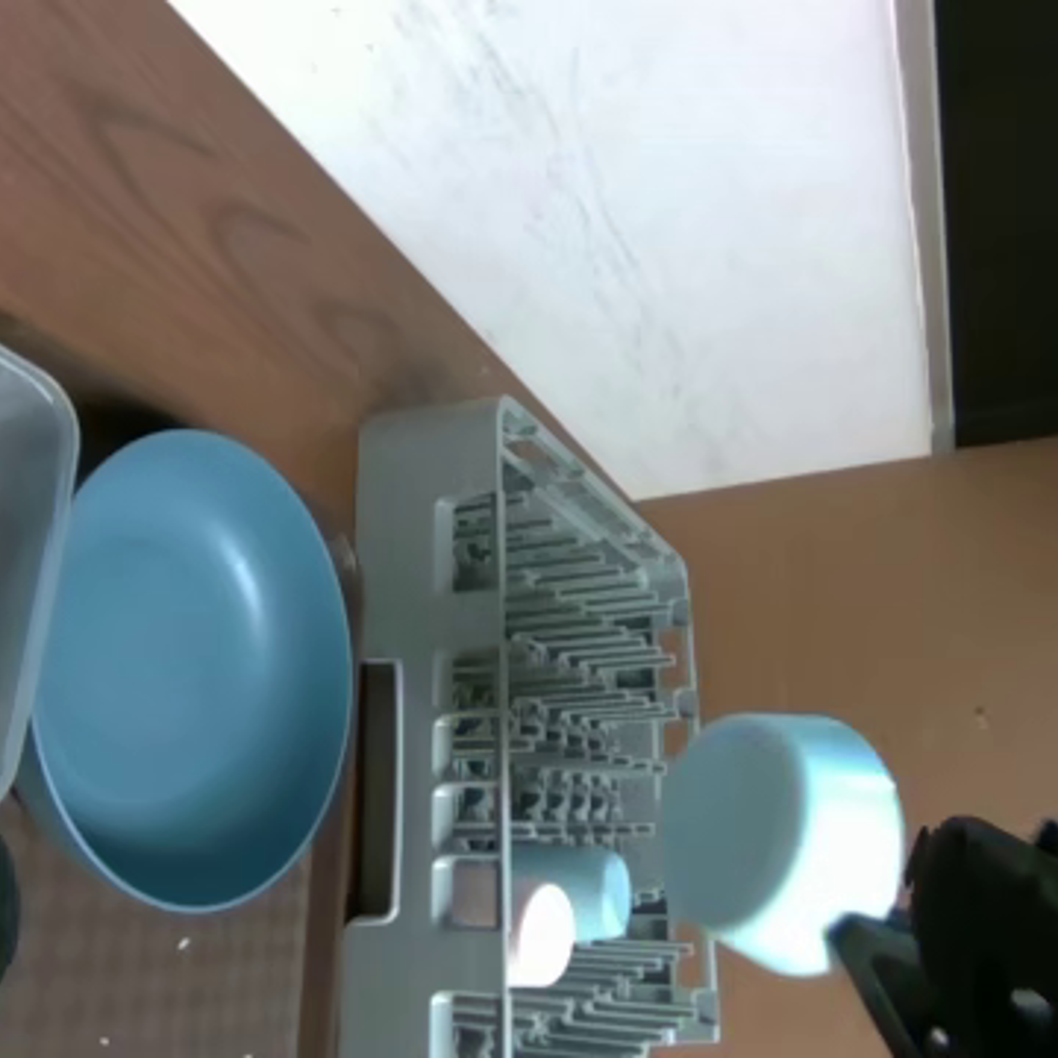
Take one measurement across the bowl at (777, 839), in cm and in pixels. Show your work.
True span ≈ 11.0 cm
Edge pixels: (784, 715), (784, 974)
Apparent span = 974 − 715 = 259 px
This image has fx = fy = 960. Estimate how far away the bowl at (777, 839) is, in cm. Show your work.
Distance from the camera = focal length × true span ÷ apparent span = 960 × 11.0 ÷ 259 = 40.8 cm
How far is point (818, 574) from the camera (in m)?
1.088
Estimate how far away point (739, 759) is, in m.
0.427
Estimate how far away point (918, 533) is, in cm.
105.1
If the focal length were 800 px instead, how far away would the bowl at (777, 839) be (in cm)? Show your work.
Distance from the camera = focal length × true span ÷ apparent span = 800 × 11.0 ÷ 259 = 34.0 cm
